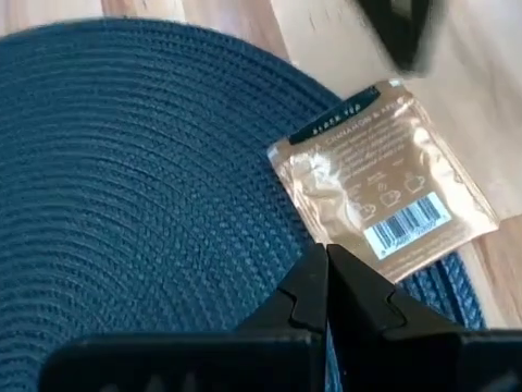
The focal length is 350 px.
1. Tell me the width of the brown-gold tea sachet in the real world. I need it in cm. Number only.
6.7
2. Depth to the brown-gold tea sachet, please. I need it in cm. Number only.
13.9
